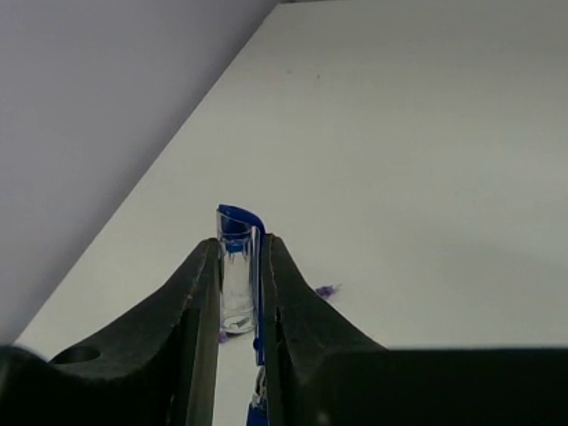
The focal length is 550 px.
In terms of depth, which comes first from the camera: the spot at (114, 390) or the blue clip located at (238, 275)? spot at (114, 390)
What distance separates the spot at (21, 252) from the camera? [centimetres] 64.5
Distance from the spot at (0, 371) to the spot at (109, 44)? [centimetres] 69.3
Compute the depth of the spot at (538, 30) in camera coordinates. [centimetres] 49.4
Is distance camera to the spot at (487, 281) smaller than 20 centimetres? nope
Guess how far the spot at (212, 41) is from the lens. [centimetres] 75.9
What's the distance between the blue clip located at (238, 275) and the spot at (21, 252)? [centimetres] 58.1
Which one is farther, camera-wise: the spot at (109, 44) or the spot at (0, 371)? spot at (109, 44)
